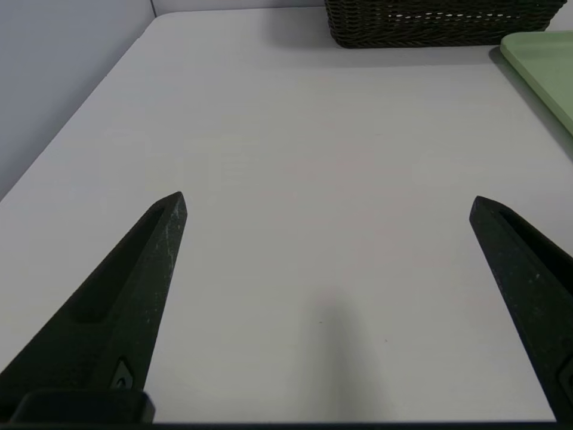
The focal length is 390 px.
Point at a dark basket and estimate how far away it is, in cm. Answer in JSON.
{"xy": [370, 22], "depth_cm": 40.8}
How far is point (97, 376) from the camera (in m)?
0.07
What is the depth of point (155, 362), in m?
0.18
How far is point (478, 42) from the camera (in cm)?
42.7
